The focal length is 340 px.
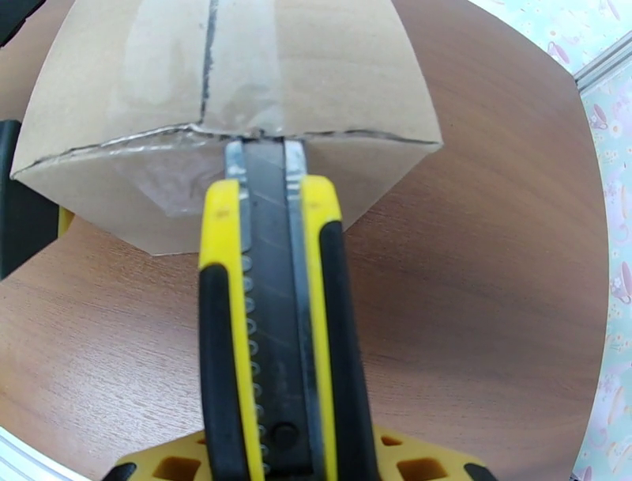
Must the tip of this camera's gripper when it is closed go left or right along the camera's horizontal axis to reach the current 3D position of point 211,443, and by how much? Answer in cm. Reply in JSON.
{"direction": "left", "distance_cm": 1.9}

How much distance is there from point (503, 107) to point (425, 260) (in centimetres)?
23.0

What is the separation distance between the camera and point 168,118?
70 millimetres

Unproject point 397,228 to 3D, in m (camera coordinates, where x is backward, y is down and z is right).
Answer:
(-0.252, -0.028, 0.072)

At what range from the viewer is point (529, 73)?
328mm

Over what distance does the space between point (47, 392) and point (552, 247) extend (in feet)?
1.66

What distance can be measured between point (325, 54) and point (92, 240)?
220mm

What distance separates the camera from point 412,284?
0.25 m

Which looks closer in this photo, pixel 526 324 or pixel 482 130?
pixel 526 324

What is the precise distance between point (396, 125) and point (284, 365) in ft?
0.21

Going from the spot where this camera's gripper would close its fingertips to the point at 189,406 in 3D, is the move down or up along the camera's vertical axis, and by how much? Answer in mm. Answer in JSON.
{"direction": "down", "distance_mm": 51}

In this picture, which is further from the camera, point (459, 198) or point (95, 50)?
point (459, 198)

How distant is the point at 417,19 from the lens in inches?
11.84

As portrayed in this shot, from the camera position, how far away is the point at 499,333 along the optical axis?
25.6 centimetres

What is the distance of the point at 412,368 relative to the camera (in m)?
0.24

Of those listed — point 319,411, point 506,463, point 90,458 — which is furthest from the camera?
point 506,463

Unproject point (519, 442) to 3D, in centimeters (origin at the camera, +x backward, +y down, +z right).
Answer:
(-24.7, 18.4, 22.2)

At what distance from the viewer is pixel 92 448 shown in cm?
19.0

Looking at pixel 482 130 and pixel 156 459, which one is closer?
pixel 156 459

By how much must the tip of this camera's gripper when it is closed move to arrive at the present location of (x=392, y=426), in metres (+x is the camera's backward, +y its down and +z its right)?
(-0.140, 0.076, 0.065)

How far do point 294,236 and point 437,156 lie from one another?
0.25 m

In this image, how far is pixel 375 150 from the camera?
8.1 cm

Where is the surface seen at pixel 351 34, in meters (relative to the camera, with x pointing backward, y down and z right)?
(-0.080, -0.068, 0.014)

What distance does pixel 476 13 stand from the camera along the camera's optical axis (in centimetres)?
33.3

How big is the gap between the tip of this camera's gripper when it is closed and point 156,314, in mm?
165

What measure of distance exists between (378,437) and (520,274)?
0.27 meters

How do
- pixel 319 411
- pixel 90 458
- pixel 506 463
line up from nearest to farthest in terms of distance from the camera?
pixel 319 411 → pixel 90 458 → pixel 506 463
